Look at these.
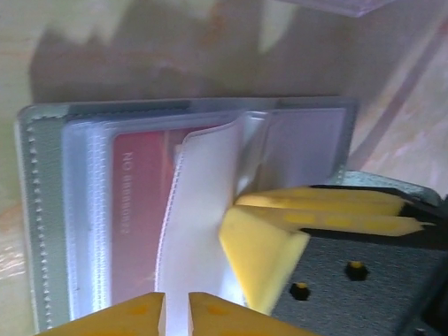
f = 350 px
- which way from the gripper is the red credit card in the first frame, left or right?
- left
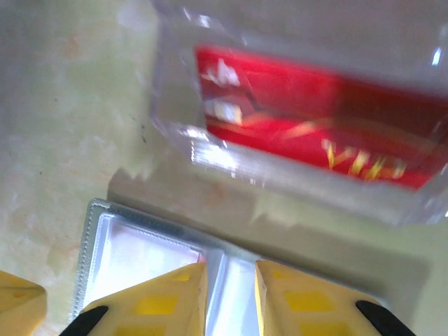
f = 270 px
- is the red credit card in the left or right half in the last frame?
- right
